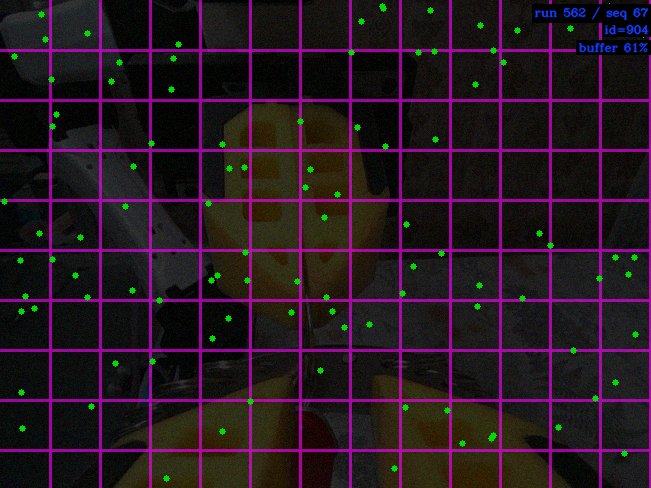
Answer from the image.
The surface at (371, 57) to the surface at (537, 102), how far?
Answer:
I'd say 62.8 cm.
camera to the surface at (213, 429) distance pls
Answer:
Roughly 7.0 cm from the viewpoint.
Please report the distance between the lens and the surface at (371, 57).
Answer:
It's roughly 14.9 cm from the lens.
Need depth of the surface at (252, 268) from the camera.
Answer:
I'd say 9.9 cm.
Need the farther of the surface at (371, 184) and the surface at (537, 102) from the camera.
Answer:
The surface at (537, 102) lies farther out.
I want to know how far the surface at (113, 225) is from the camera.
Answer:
About 39.2 cm.
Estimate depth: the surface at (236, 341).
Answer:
Somewhere near 48.6 cm.
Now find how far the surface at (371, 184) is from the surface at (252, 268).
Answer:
Around 4.0 cm, point to point.
